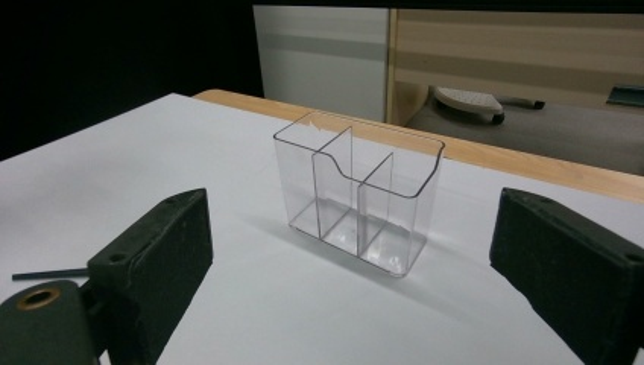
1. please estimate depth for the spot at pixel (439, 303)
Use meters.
Estimated at 0.250 meters.
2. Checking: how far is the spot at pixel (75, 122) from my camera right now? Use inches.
Its depth is about 48.2 inches.
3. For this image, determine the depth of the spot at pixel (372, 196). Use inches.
Roughly 9.5 inches.
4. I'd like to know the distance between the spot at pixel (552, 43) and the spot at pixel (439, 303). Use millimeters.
About 1260 millimeters.
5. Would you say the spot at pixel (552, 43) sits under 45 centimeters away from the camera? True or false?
false
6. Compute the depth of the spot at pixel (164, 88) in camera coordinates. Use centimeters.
Its depth is about 148.9 centimeters.
